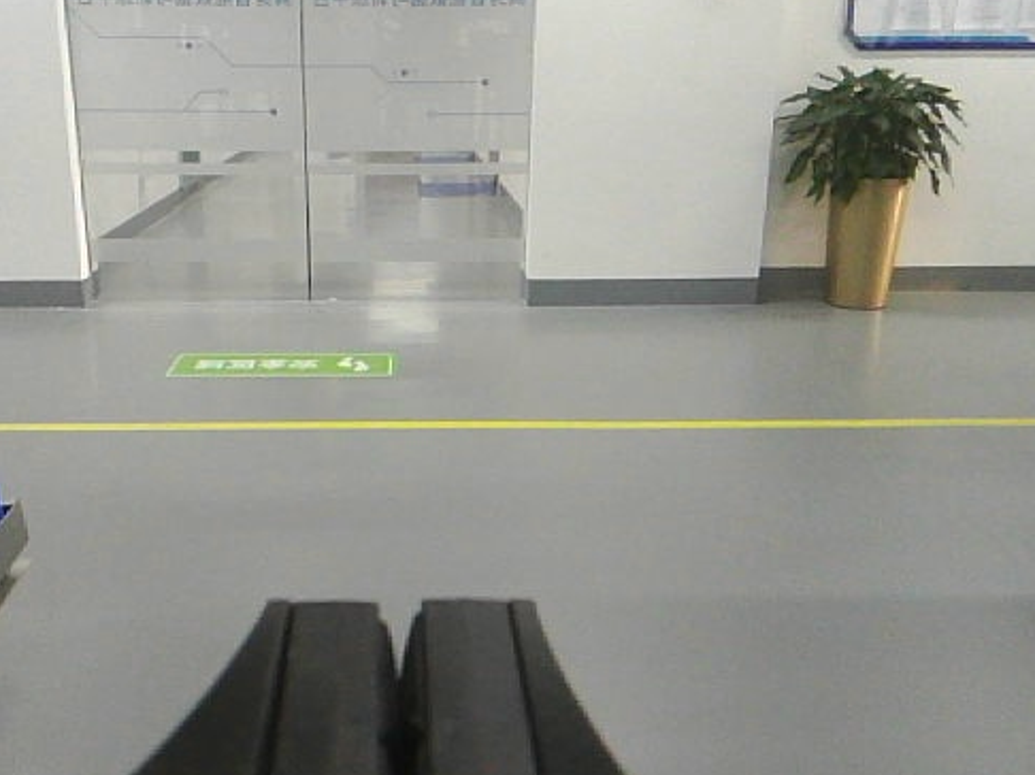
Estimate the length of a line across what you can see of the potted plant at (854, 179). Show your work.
True size ~ 82.7 cm
Opposite edges: (828, 278), (885, 69)
Apparent size = sqrt((885 - 828)**2 + (278 - 69)**2) = 217 px
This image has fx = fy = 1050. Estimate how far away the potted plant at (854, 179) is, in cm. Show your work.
Distance from the camera = focal length * true size / apparent size = 1050 * 82.7 / 217 = 400.2 cm
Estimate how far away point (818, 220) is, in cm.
432.6
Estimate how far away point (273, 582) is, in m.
2.07
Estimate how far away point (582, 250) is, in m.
4.22
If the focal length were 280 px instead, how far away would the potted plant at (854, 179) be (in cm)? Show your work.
Distance from the camera = focal length * true size / apparent size = 280 * 82.7 / 217 = 106.7 cm
